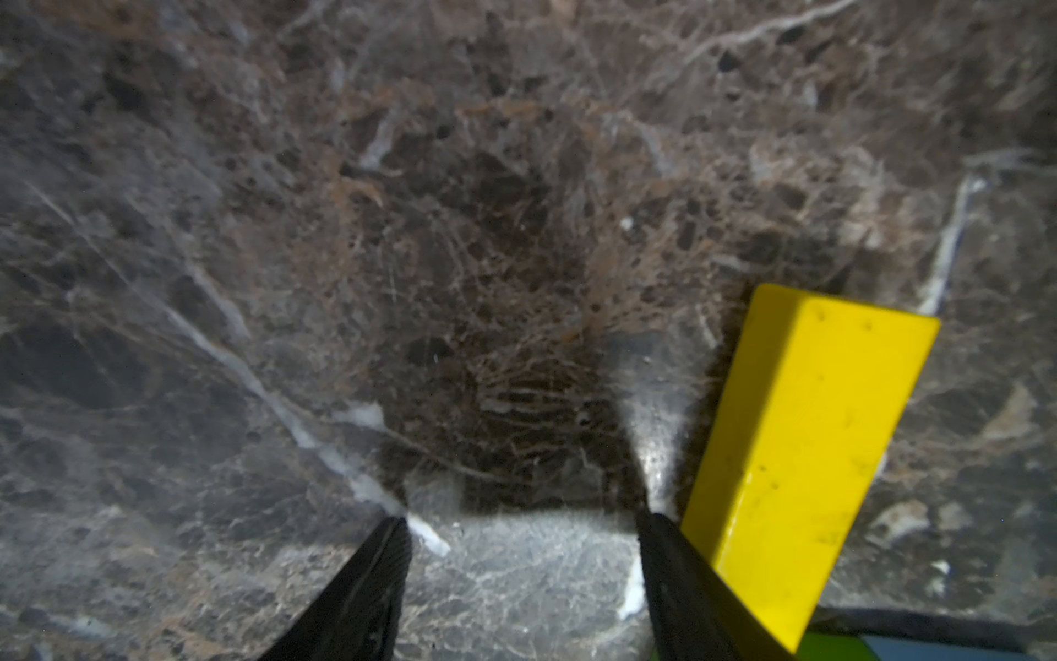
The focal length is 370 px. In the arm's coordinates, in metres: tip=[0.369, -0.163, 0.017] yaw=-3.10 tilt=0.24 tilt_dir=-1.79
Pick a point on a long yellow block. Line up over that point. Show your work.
Long yellow block: pixel (831, 356)
Where the gripper would land: (519, 526)
Error right in the image ~ 0.060 m
Error up in the image ~ 0.048 m
Image right, in the arm's axes = (cos(yaw), sin(yaw)) = (cos(-3.10), sin(-3.10)) = (-0.999, -0.042)
Image up, in the arm's axes = (-sin(yaw), cos(yaw)) = (0.042, -0.999)
Move = error right * image right + error up * image up = 0.060 * (-0.999, -0.042) + 0.048 * (0.042, -0.999) = (-0.058, -0.050) m
New position = tip + move = (0.369, -0.163) + (-0.058, -0.050) = (0.311, -0.213) m
Distance to move = sqrt((-0.058)**2 + (-0.050)**2) = 0.077 m
Lined up already (within 0.02 m)? 0.077 >= 0.02, so no
